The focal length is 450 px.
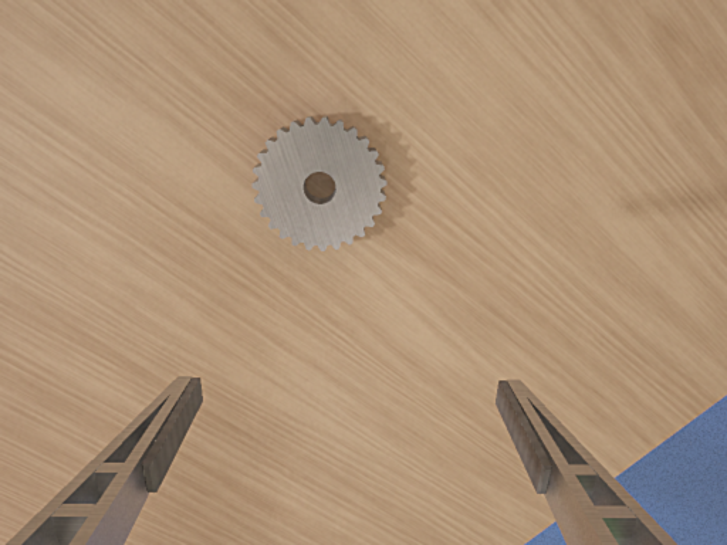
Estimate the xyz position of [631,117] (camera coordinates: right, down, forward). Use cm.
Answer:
(11.2, -6.5, 19.0)

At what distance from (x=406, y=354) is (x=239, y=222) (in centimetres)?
10.5

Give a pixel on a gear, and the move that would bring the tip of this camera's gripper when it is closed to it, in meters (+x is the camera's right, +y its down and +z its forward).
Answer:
(310, 209), offset (-0.019, -0.052, 0.091)

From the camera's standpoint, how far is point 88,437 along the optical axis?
24.5 centimetres

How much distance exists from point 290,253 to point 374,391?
87 mm

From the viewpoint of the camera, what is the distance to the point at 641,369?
0.240 metres

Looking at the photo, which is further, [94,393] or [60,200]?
[94,393]

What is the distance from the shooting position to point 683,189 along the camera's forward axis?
0.666 feet

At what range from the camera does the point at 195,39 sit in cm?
17.3

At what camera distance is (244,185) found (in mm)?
195

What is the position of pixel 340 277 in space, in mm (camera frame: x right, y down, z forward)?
(-11, 2, 214)

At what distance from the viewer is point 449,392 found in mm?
242

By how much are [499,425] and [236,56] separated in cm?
22.3

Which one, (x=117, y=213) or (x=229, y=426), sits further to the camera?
(x=229, y=426)

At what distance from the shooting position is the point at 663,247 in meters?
0.214

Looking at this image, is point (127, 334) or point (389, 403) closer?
point (127, 334)

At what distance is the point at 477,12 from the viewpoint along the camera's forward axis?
17.3 cm

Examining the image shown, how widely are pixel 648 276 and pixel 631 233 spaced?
26mm
